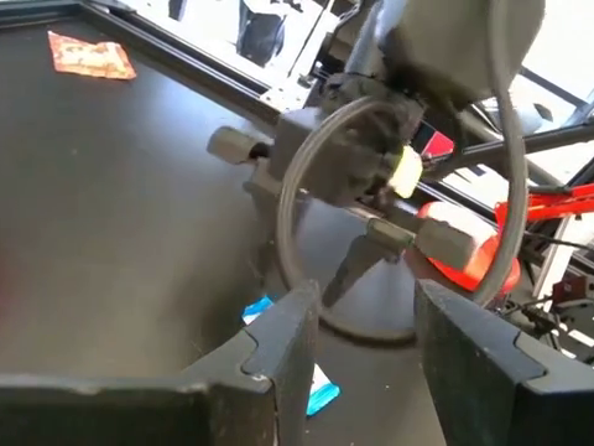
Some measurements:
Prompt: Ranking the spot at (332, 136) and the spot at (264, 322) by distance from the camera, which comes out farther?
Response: Farther: the spot at (332, 136)

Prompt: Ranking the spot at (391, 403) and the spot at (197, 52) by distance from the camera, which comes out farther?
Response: Farther: the spot at (197, 52)

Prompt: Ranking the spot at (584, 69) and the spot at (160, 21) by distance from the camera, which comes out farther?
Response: Farther: the spot at (584, 69)

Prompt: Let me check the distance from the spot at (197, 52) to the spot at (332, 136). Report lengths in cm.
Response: Looks like 49.4cm.

